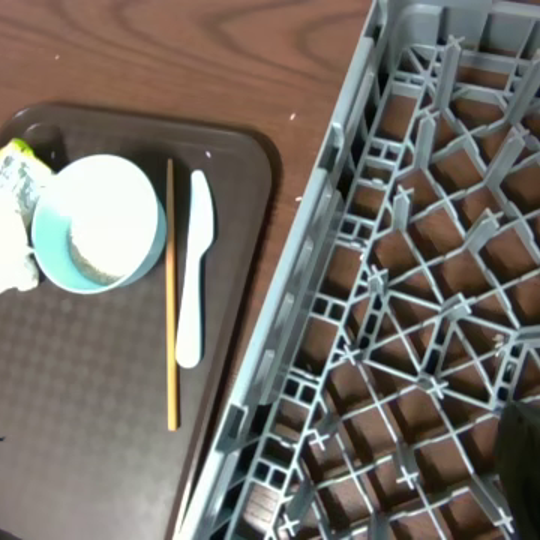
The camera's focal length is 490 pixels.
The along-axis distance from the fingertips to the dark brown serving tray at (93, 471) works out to 23.5 centimeters.
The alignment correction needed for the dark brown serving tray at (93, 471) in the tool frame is 13.4 centimeters to the left and 26.3 centimeters down.
